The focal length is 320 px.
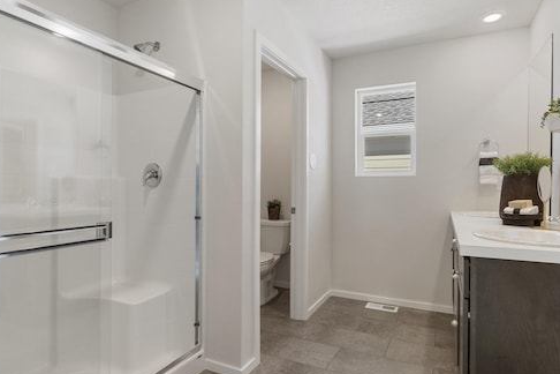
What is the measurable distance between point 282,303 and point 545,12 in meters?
3.22

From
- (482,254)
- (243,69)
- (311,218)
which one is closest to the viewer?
(482,254)

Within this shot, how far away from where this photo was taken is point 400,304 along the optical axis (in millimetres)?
3014

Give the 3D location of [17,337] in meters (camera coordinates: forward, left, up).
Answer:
(1.82, 1.43, -0.82)

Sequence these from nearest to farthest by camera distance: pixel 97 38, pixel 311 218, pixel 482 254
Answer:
pixel 482 254
pixel 97 38
pixel 311 218

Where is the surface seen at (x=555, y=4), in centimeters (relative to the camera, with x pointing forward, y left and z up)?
(192, -177, 117)

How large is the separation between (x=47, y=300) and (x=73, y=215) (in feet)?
1.72

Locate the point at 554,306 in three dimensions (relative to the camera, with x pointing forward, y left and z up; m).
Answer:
(1.08, -0.98, -0.42)

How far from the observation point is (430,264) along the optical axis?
114 inches

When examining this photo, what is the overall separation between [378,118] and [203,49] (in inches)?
75.0

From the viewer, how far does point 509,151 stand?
2595 millimetres

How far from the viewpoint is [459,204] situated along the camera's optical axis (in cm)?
277

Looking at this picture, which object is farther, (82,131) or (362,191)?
(362,191)

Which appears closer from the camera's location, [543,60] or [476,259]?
[476,259]

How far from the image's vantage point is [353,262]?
128 inches

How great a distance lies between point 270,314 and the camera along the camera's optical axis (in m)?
2.91

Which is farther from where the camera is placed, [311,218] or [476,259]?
[311,218]

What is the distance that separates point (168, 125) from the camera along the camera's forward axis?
2197 mm

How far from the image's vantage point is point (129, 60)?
182 cm

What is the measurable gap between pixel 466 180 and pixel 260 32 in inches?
84.4

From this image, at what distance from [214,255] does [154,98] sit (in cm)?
113

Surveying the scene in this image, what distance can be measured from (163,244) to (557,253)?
2.14 metres

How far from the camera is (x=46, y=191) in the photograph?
184 centimetres
